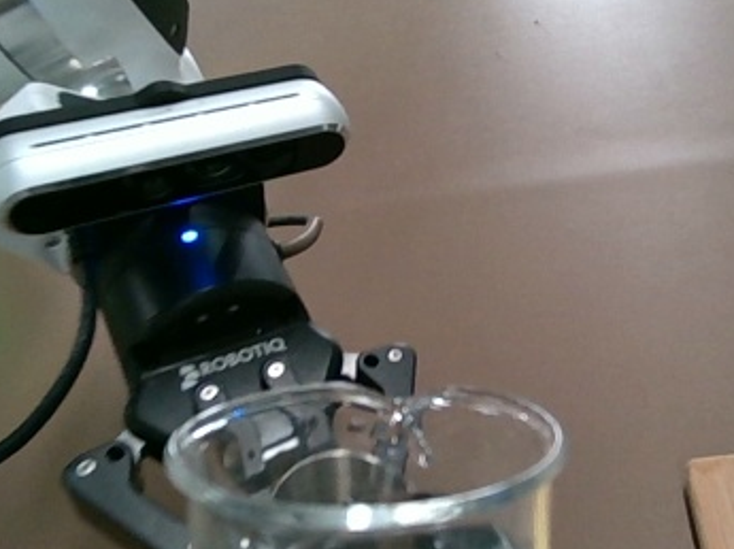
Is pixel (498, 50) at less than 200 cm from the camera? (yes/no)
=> yes
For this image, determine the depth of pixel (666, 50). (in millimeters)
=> 752
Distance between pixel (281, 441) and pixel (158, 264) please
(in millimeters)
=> 108
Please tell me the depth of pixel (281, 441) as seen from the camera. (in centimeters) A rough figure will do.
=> 15
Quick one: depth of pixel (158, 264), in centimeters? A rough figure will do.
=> 24
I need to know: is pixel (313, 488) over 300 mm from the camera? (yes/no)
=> no
